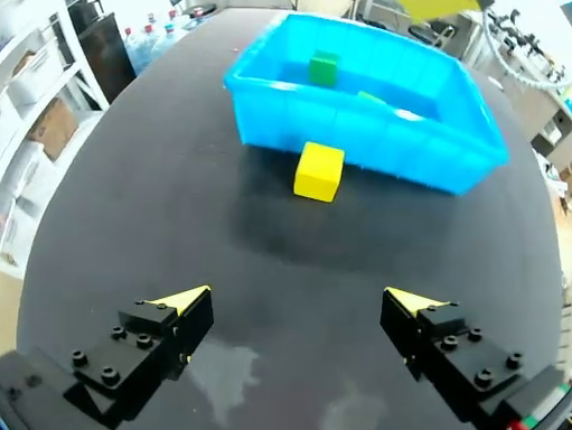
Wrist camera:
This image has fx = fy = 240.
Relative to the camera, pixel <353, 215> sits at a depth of 17.8cm.
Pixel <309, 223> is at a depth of 17.5cm.
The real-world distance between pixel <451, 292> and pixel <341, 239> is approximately 10.8cm.
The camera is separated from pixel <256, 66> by 16.0cm.
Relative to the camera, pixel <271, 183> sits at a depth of 18.8cm.
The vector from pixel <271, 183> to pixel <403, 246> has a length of 11.8cm.
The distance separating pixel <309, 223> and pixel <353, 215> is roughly 3.5cm.
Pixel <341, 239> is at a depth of 17.0cm.
